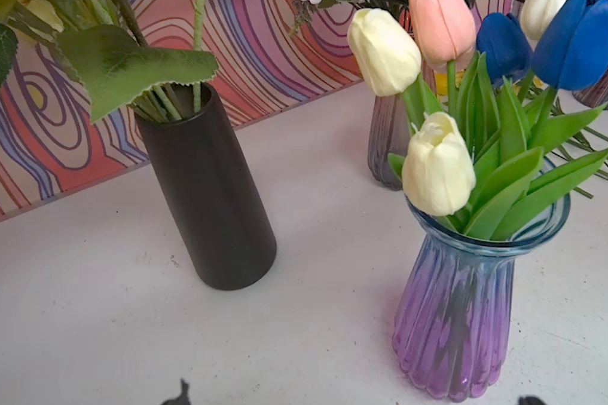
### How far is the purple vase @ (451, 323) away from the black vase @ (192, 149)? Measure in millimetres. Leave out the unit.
250

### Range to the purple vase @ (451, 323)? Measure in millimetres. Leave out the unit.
300

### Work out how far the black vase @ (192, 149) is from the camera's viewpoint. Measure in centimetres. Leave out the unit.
34.3

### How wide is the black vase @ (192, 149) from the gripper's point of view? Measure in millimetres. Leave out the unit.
81

